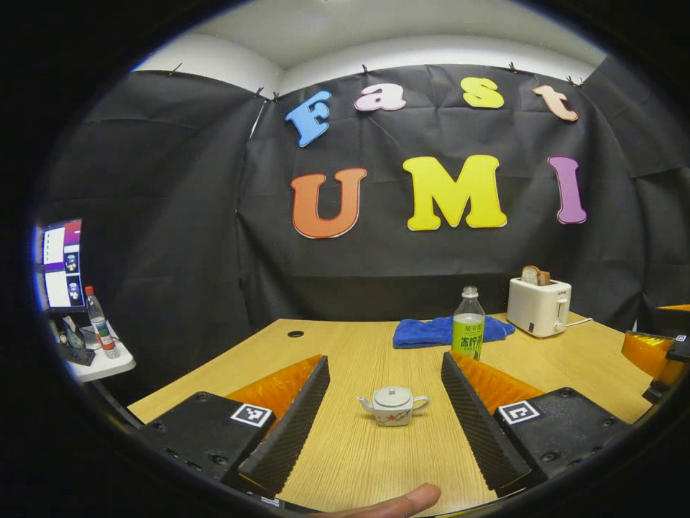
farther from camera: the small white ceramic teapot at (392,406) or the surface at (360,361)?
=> The farther one is the surface at (360,361).
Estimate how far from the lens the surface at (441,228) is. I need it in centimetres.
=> Around 69.3 centimetres.
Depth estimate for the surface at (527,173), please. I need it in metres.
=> 0.560 metres, roughly.
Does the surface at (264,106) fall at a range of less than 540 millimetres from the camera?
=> no
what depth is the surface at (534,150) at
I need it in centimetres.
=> That's 53.7 centimetres.
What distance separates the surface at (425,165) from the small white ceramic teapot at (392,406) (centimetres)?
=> Around 78.6 centimetres.
